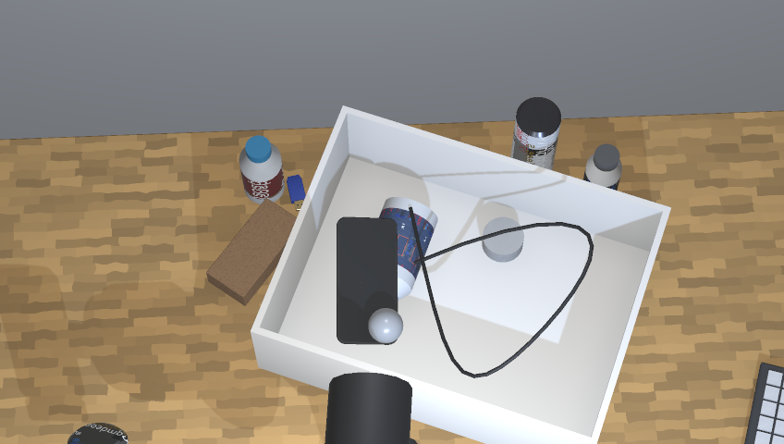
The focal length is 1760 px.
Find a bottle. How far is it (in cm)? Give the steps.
Pixel: (262, 170)
Edges: (241, 172), (281, 166)
Span in pixels = sqrt((281 - 241)^2 + (172 - 166)^2) = 40 px
Physical span ≈ 4.7 cm
Depth = focal length * physical span / span in pixels = 1760 * 4.7 / 40 = 206.8 cm
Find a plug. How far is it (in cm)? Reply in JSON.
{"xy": [296, 191], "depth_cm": 214.7}
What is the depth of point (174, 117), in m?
2.917
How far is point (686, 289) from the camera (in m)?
2.102
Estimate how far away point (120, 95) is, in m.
2.840
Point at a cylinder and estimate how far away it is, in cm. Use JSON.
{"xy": [505, 242], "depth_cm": 209.9}
